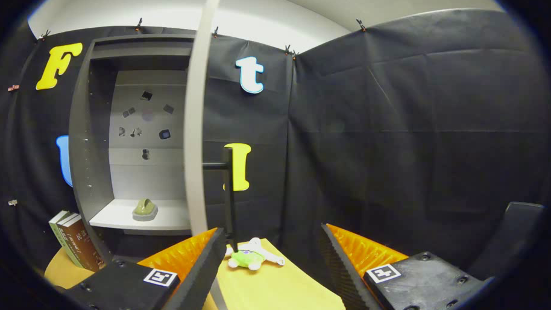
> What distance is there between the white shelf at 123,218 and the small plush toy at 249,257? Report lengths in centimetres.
51.4
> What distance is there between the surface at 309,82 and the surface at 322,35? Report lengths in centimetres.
82.5
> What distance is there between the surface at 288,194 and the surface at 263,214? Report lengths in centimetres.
21.8
